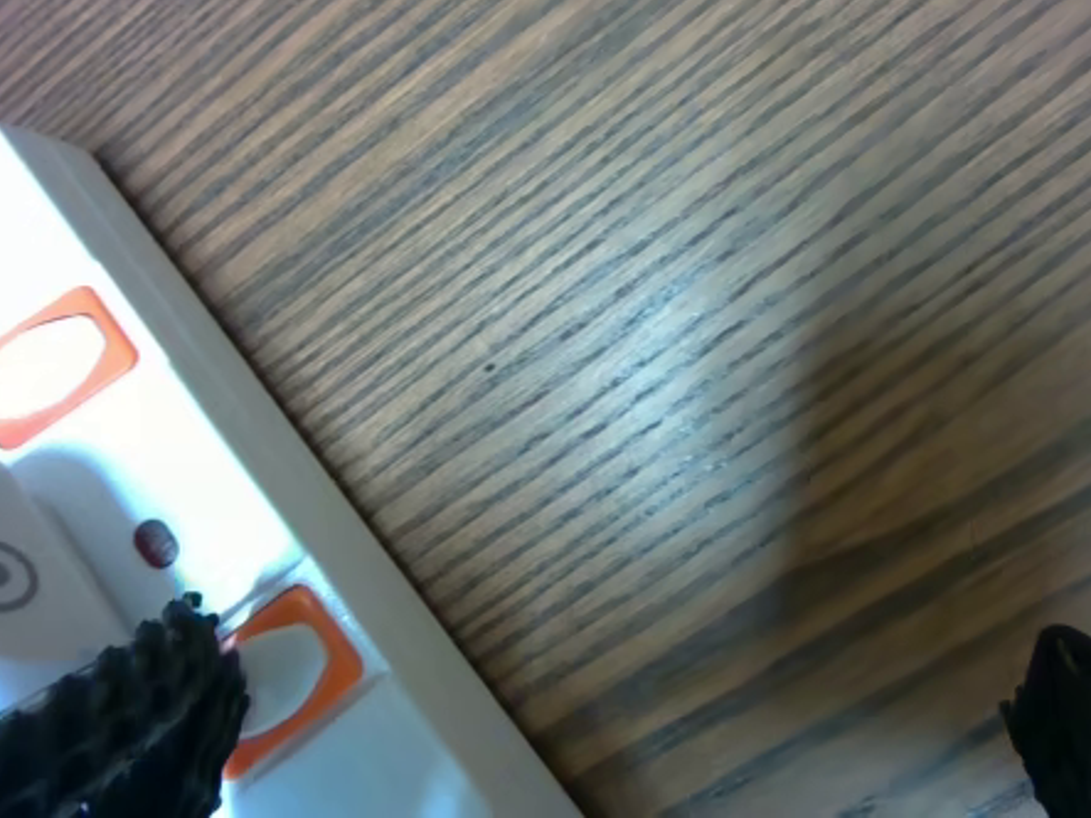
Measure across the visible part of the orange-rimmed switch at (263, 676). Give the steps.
Actual span ≈ 1.6 cm
Opposite edges: (232, 635), (303, 730)
Span in the image = √((303 − 232)² + (730 − 635)²) = 119 px
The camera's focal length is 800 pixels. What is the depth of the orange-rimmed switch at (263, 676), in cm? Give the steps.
Depth = focal length × actual span ÷ span in the image = 800 × 1.6 ÷ 119 = 10.8 cm
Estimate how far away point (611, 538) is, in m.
0.118
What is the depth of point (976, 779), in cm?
10.8
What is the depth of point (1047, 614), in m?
0.107
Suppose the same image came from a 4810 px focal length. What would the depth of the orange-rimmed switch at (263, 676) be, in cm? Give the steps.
Depth = focal length × actual span ÷ span in the image = 4810 × 1.6 ÷ 119 = 64.7 cm
